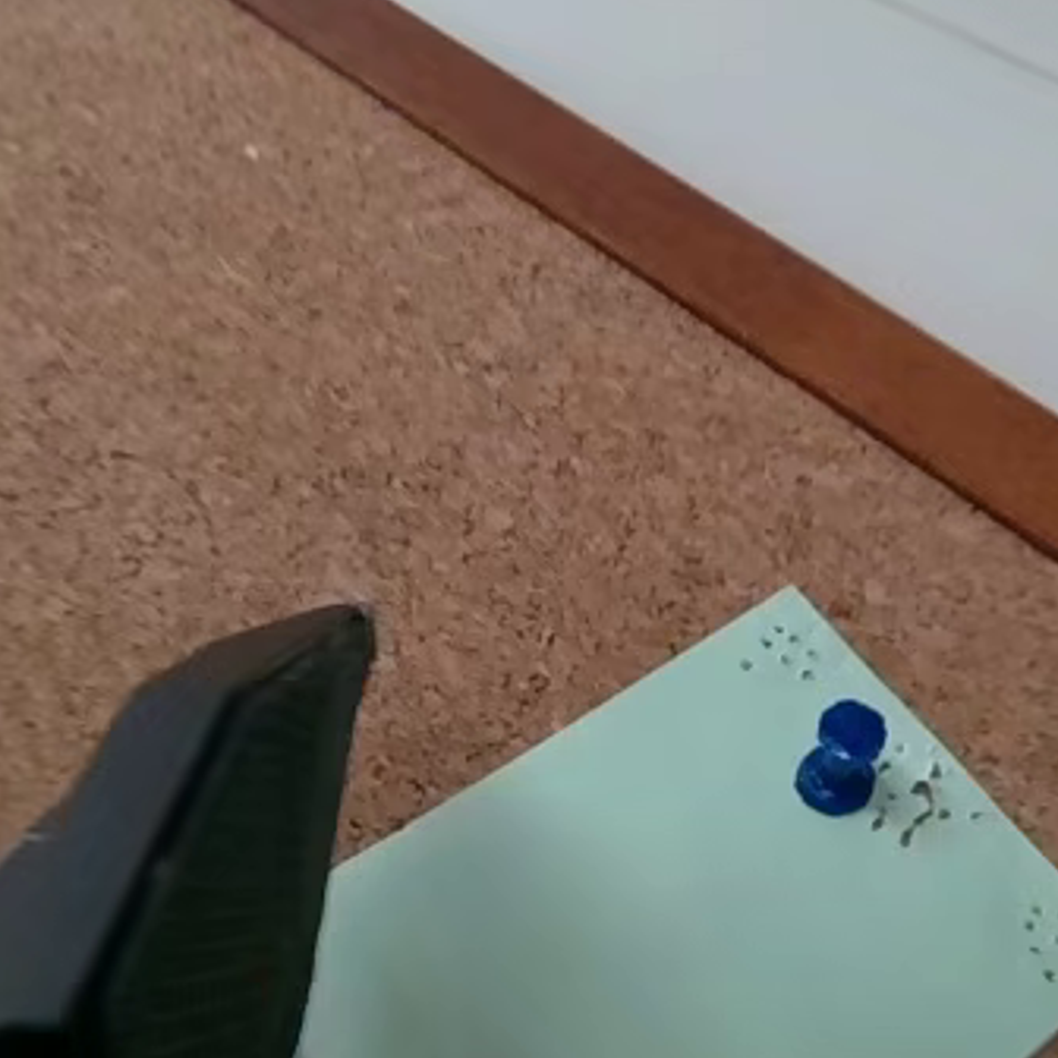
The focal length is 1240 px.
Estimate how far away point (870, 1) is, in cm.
21.5
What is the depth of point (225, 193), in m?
0.17
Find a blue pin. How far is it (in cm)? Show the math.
Position in the image: (839, 760)
Edge pixels: (823, 810), (867, 705)
Apparent size = sqrt((867 - 823)**2 + (810 - 705)**2) = 114 px
Real size ~ 1.1 cm
Distance from the camera = focal length * real size / apparent size = 1240 * 1.1 / 114 = 12.0 cm
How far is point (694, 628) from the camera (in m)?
0.13
